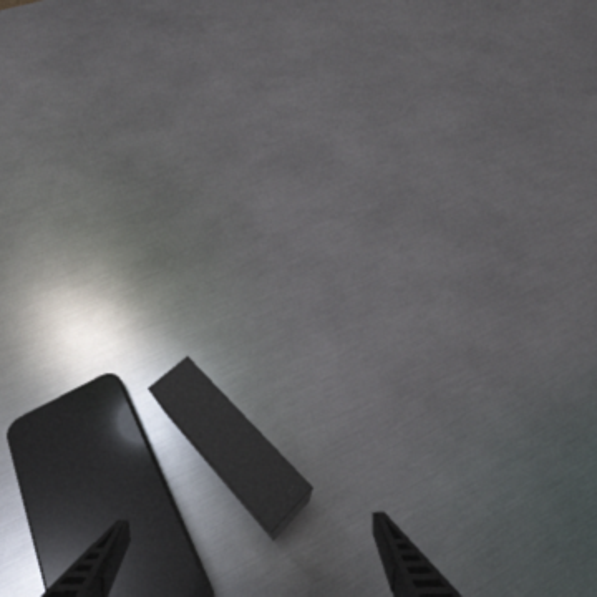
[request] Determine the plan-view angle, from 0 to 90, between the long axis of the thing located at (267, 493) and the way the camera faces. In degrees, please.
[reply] 48°
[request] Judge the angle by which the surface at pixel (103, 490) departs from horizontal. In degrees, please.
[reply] 0°
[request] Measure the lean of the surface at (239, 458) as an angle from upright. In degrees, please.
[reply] 90°
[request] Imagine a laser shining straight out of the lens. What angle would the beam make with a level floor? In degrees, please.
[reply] 57°
